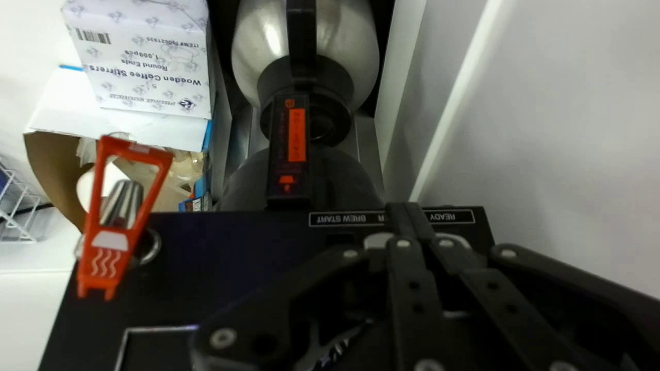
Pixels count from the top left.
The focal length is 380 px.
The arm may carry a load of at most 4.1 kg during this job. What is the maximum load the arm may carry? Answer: The arm may carry at most 4.1 kg.
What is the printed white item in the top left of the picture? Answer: It is a box of wooden coffee stirrers.
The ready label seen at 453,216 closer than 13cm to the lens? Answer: no
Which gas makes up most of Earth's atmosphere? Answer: Nitrogen makes up most of Earth's atmosphere.
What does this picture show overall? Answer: An upside-down view of a coffee maker with a metal and black pot, boxes of supplies to the left, and black gripper fingers in the foreground.
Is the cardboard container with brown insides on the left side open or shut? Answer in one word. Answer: Open
